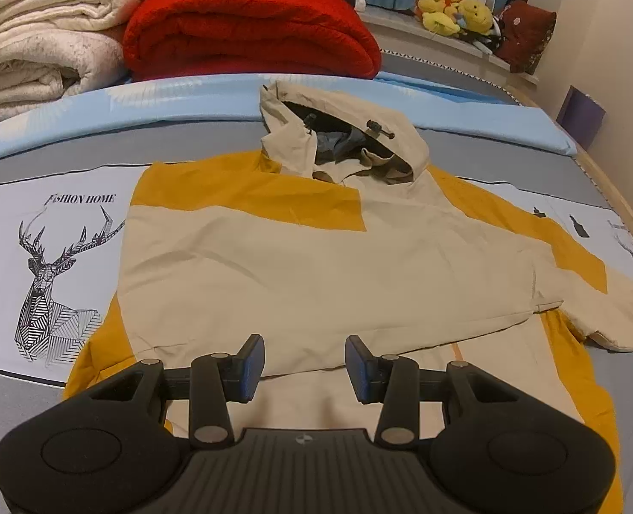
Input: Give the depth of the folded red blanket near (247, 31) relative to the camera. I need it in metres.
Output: 0.508
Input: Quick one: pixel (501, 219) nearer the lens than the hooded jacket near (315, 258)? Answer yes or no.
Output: No
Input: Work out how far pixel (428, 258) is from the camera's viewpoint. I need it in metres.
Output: 0.365
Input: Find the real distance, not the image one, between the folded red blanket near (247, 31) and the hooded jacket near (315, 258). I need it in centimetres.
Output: 50.5
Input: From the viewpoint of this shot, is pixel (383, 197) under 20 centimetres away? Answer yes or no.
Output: No
